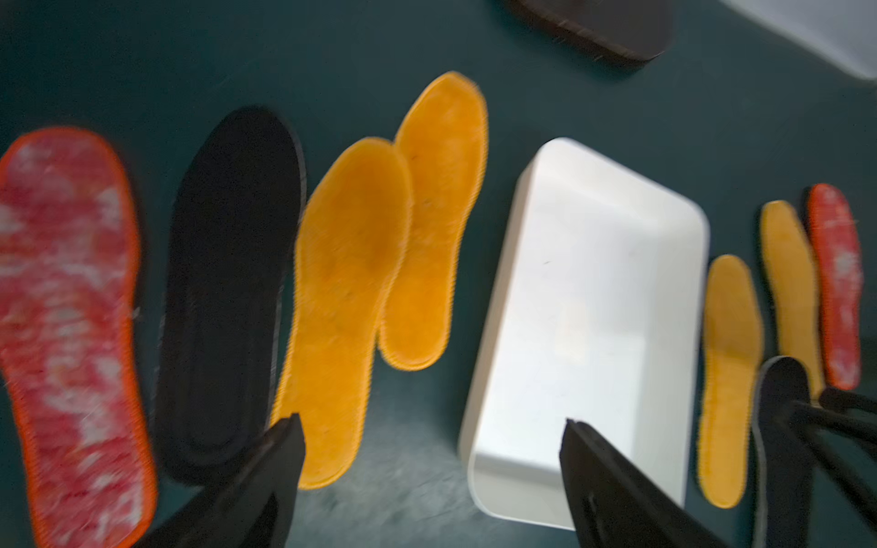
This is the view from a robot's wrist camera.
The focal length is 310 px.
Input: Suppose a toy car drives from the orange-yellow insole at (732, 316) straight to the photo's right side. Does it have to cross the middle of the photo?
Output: No
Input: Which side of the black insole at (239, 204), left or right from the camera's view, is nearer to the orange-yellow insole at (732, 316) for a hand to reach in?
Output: Right
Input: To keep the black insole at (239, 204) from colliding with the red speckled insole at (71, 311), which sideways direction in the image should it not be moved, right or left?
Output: Left
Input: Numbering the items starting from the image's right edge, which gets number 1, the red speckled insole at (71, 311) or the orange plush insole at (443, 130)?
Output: The orange plush insole
